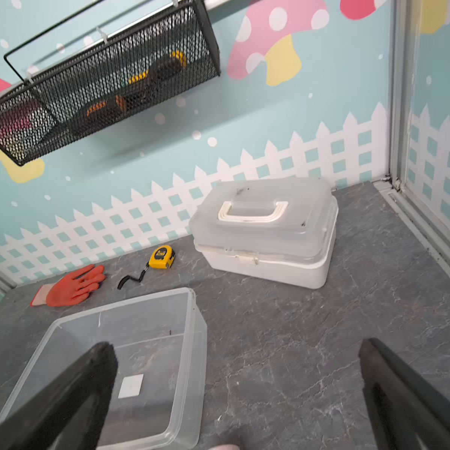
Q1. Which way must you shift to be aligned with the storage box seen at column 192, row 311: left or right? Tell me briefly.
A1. Should be left.

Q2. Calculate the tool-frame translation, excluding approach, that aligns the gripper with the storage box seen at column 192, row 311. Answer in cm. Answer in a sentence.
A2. It's 7.0 cm to the left and 21.2 cm down in the gripper's frame.

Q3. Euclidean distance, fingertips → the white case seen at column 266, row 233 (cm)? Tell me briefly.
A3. 32.7 cm away.

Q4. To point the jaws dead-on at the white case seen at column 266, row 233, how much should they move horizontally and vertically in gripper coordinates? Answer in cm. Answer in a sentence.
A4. The gripper should go 4.9 cm to the right and 12.0 cm down.

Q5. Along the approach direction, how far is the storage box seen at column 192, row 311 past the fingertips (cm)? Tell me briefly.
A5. About 23.2 cm along the axis.

